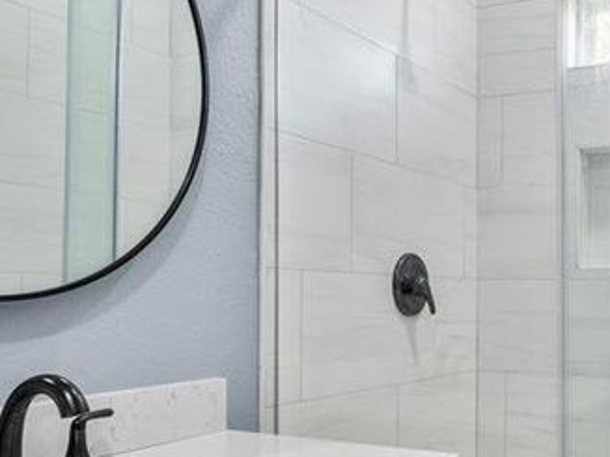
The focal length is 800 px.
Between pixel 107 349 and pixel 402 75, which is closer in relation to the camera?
pixel 107 349

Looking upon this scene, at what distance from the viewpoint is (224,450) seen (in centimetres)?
146

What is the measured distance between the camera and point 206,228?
5.59ft

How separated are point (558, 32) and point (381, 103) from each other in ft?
1.53

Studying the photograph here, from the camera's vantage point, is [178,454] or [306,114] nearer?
[178,454]

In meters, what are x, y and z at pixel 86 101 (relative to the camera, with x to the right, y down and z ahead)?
(-0.35, -0.21, 1.52)

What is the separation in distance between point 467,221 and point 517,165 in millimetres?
192

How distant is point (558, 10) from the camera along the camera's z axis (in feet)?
5.62

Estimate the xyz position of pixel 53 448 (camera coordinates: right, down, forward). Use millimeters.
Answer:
(-377, 348, 1375)

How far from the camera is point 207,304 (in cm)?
169

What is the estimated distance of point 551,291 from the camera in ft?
6.04

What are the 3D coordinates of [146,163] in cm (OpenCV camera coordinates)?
(-27, -11, 159)

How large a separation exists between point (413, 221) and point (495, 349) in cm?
39

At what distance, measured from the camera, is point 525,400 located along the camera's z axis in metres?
1.93

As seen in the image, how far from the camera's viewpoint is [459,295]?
6.59ft

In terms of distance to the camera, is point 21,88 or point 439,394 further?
point 439,394

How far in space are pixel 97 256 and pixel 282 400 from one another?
0.52 meters

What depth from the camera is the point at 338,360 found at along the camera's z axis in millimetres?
1868

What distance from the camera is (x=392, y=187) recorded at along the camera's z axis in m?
1.96

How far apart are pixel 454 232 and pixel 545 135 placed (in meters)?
0.34

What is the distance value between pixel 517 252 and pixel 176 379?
0.84 meters
